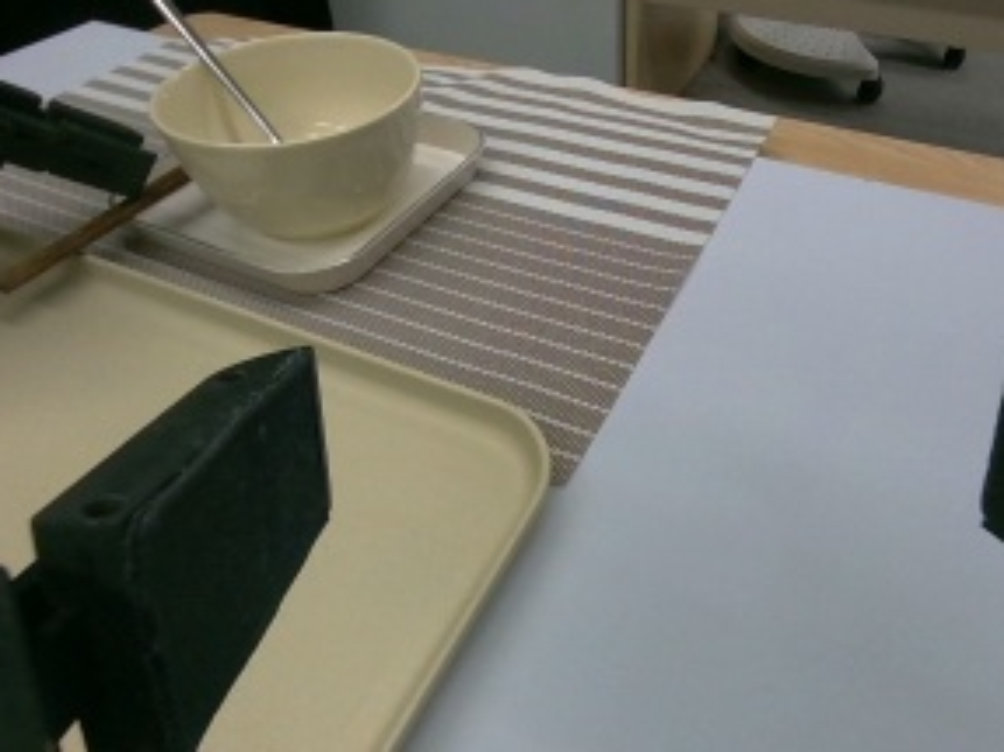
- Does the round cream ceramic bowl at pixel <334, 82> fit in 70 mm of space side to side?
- No
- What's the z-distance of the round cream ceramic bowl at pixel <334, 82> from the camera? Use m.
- ~0.396 m
